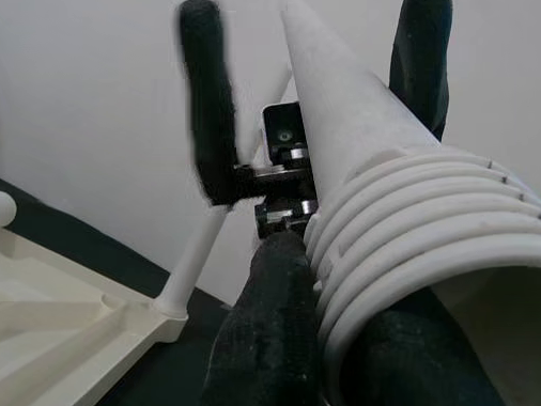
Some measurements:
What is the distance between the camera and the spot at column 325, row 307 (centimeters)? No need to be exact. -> It's about 7 centimeters away.
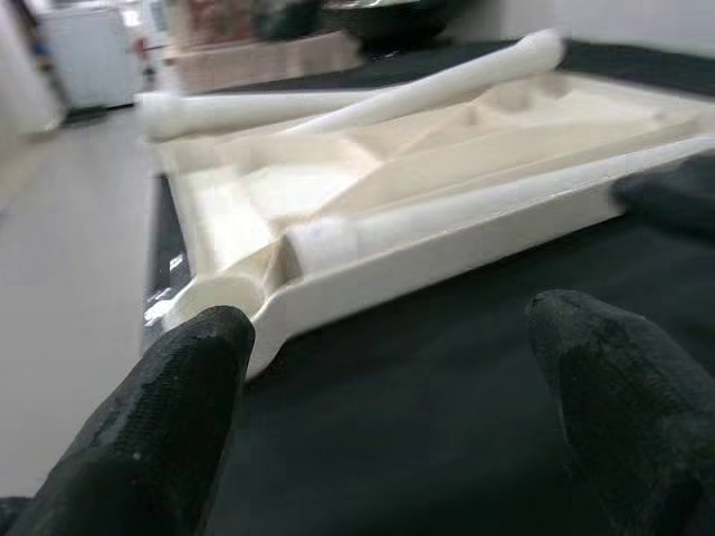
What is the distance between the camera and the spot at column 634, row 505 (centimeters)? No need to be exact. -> It's about 7 centimeters away.
